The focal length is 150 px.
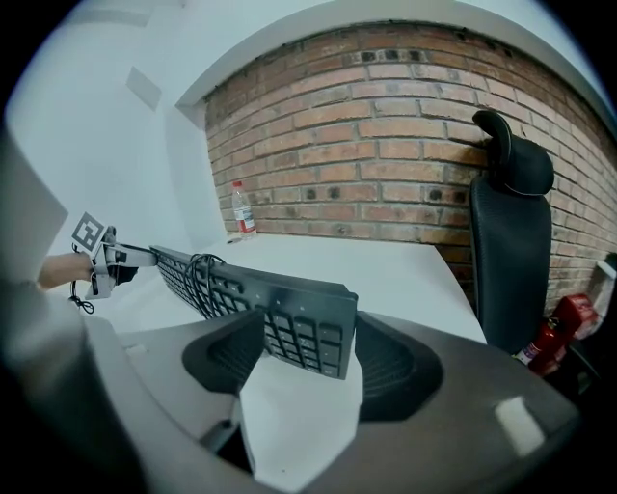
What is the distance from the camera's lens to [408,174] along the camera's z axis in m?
0.322

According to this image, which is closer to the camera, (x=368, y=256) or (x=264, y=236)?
(x=368, y=256)

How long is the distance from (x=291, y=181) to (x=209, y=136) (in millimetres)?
511

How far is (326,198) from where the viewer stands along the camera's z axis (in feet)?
1.449

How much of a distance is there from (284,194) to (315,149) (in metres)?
0.182

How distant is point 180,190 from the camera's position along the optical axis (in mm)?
499

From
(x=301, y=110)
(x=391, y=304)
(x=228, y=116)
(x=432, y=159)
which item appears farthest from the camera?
(x=228, y=116)

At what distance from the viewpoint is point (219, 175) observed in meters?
0.589

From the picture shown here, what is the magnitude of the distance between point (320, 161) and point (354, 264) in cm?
31.0

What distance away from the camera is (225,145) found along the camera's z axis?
1.684 ft

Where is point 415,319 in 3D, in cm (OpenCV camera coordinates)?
(16.1, 11.5, 17.3)

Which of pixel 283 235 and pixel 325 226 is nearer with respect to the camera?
pixel 325 226

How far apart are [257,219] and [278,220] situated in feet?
0.343

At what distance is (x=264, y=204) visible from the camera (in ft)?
1.791

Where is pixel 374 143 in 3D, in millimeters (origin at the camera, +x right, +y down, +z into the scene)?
(179, -263, 326)

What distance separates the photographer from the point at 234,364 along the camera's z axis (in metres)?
0.059

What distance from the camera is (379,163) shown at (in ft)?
1.125

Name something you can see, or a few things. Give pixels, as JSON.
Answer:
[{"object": "cable", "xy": [200, 272]}]
